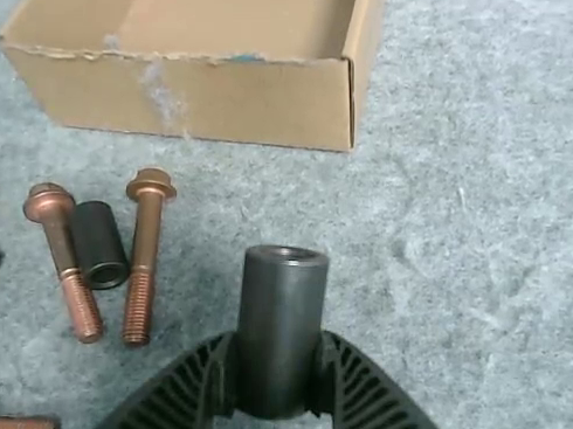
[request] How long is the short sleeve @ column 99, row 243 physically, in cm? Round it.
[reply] 4cm
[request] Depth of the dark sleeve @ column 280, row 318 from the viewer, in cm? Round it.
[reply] 12cm
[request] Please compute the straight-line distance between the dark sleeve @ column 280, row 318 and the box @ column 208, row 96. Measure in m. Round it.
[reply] 0.13m
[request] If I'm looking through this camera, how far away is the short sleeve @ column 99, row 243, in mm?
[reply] 209mm
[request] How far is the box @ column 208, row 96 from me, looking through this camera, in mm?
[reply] 217mm
